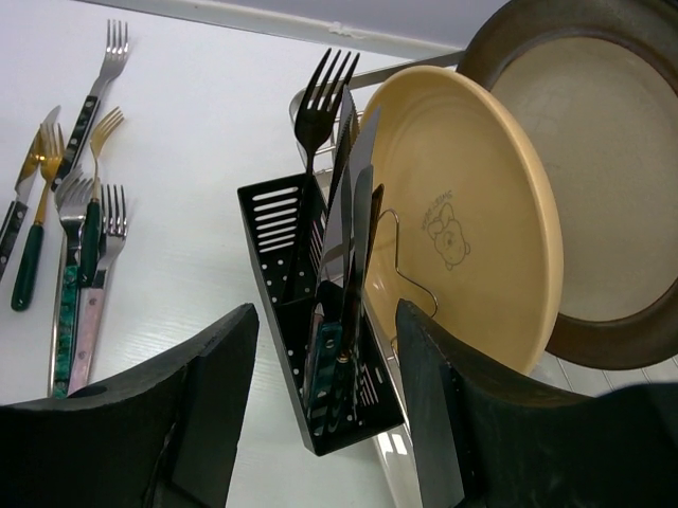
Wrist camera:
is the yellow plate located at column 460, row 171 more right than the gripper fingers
Yes
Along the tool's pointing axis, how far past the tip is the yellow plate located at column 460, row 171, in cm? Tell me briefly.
Approx. 11.3 cm.
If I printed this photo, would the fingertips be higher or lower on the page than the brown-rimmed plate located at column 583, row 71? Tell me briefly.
In the photo, the fingertips appear lower than the brown-rimmed plate located at column 583, row 71.
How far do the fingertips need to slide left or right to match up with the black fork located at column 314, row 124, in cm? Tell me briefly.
Maybe 1.0 cm left.
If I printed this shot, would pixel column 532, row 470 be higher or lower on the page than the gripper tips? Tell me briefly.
In the shot, pixel column 532, row 470 appears lower than the gripper tips.
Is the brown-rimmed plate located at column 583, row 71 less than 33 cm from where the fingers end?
Yes
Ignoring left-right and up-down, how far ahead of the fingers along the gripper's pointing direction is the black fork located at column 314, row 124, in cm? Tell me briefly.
Approx. 13.2 cm.
